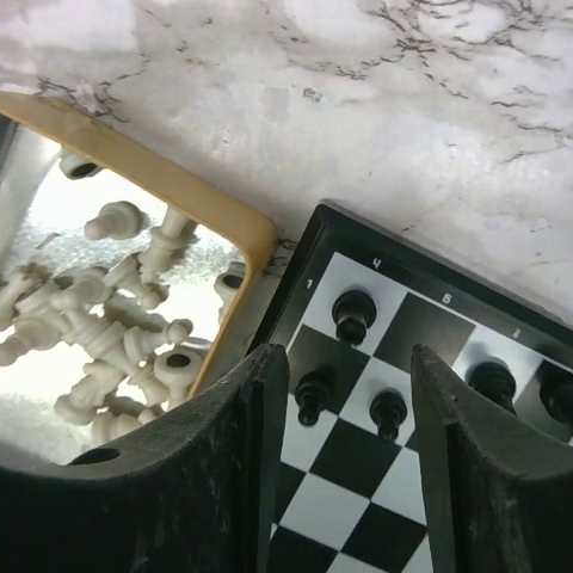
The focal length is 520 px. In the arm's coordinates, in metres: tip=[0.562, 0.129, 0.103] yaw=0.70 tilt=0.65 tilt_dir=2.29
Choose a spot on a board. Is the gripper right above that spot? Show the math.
Board: pixel (350, 513)
Going straight down, the gripper lands at: (354, 310)
Gap right in the image ~ -0.004 m
Gap up in the image ~ -0.101 m
Image right, in the arm's axes = (cos(yaw), sin(yaw)) = (cos(0.70), sin(0.70)) = (0.765, 0.644)
Image up, in the arm's axes = (-sin(yaw), cos(yaw)) = (-0.644, 0.765)
Move = gap right * image right + gap up * image up = -0.004 * (0.765, 0.644) + (-0.101) * (-0.644, 0.765) = (0.062, -0.080) m
Target = tip + move = (0.562, 0.129) + (0.062, -0.080) = (0.624, 0.049) m
Length of the move = sqrt(0.062**2 + (-0.080)**2) = 0.101 m
Lined up (within 0.02 m)? 0.101 >= 0.02, so no
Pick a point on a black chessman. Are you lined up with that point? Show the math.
Black chessman: pixel (389, 411)
Going straight down, the gripper lands at: (354, 310)
Gap right in the image ~ 0.014 m
Gap up in the image ~ -0.044 m
Image right, in the arm's axes = (cos(yaw), sin(yaw)) = (cos(0.70), sin(0.70)) = (0.765, 0.644)
Image up, in the arm's axes = (-sin(yaw), cos(yaw)) = (-0.644, 0.765)
Move = gap right * image right + gap up * image up = 0.014 * (0.765, 0.644) + (-0.044) * (-0.644, 0.765) = (0.039, -0.025) m
Target = tip + move = (0.562, 0.129) + (0.039, -0.025) = (0.601, 0.104) m
Length of the move = sqrt(0.039**2 + (-0.025)**2) = 0.046 m
Lined up (within 0.02 m)? 0.046 >= 0.02, so no
